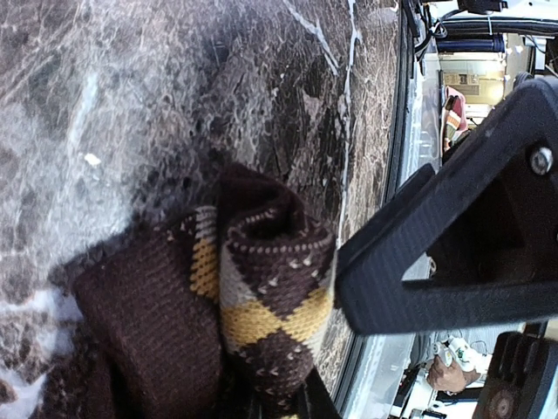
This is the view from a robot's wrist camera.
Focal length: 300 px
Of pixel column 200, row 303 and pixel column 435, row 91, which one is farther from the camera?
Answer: pixel column 435, row 91
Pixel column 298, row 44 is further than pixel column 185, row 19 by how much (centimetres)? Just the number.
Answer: 4.5
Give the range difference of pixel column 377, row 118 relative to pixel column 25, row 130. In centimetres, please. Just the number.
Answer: 16.4
